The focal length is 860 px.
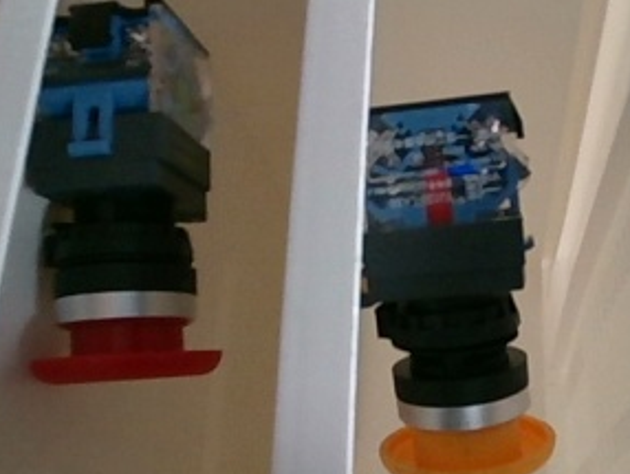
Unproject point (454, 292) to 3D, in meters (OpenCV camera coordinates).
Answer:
(0.028, 0.011, 0.170)

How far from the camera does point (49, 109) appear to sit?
174 mm

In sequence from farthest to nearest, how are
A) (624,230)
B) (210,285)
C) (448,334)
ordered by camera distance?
(210,285) → (624,230) → (448,334)

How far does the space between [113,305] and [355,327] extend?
5.9 centimetres

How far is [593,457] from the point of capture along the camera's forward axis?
0.28 m

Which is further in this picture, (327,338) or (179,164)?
(179,164)

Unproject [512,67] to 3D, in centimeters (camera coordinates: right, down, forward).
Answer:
(5.9, -5.0, 25.1)

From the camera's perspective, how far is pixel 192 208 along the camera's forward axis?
18.9 cm

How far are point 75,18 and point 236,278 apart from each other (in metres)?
0.09

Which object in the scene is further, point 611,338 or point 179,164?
point 611,338

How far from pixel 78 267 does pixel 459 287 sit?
7.6 centimetres

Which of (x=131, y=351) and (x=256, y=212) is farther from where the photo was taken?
(x=256, y=212)

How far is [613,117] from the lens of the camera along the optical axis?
226mm

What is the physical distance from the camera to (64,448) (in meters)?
0.18

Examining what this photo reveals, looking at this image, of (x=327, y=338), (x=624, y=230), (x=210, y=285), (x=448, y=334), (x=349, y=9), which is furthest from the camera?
(x=210, y=285)

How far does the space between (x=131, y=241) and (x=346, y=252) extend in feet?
0.18

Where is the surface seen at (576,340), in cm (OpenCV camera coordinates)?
(9.6, 3.8, 30.6)

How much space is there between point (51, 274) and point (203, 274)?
0.06 metres

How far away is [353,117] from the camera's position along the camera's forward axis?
14.5 cm

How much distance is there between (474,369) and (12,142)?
3.98 inches

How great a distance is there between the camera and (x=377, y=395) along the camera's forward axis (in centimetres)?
22.9

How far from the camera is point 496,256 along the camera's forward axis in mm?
167

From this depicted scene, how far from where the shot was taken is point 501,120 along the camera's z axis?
0.17 m
